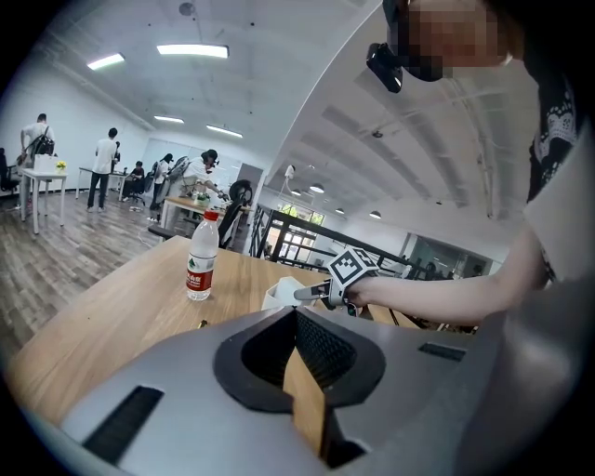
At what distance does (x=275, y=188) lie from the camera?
19.103ft

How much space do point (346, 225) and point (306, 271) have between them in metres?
5.750

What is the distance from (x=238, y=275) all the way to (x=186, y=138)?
5.867m

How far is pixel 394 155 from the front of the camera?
2.908 metres

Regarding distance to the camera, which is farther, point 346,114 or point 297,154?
point 297,154

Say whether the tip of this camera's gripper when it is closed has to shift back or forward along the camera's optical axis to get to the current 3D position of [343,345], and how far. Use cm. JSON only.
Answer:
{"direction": "back", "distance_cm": 5.3}

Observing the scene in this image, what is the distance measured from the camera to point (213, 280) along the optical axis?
0.398m

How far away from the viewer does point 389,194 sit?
4782 millimetres

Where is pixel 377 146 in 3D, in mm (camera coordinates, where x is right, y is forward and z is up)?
(2099, 2900, 2327)

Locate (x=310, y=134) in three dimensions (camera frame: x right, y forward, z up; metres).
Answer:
(0.435, 3.374, 2.877)

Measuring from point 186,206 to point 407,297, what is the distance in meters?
1.959

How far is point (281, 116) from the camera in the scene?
3.053 metres

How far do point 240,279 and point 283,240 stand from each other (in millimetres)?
819

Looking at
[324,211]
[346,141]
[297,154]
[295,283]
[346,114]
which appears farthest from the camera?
[324,211]

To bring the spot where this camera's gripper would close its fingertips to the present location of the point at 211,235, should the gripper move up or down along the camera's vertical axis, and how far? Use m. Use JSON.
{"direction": "up", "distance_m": 0.058}

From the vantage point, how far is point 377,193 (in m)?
5.061

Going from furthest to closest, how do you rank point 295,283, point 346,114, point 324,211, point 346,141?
point 324,211
point 346,141
point 346,114
point 295,283

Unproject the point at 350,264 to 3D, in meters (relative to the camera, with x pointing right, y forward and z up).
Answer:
(0.110, 0.264, -0.053)

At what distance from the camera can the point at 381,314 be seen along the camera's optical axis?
0.561 metres

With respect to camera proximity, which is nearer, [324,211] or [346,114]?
[346,114]

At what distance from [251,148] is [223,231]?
5.058m

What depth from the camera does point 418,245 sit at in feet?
14.035

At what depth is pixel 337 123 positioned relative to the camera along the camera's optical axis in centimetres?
271.5

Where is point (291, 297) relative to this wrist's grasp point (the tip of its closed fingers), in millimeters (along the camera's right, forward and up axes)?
(-18, 248, -108)

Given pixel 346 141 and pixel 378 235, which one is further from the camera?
pixel 378 235

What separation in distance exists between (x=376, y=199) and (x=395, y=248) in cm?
222.4

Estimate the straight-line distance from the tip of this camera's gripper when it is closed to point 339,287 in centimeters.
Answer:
17.7
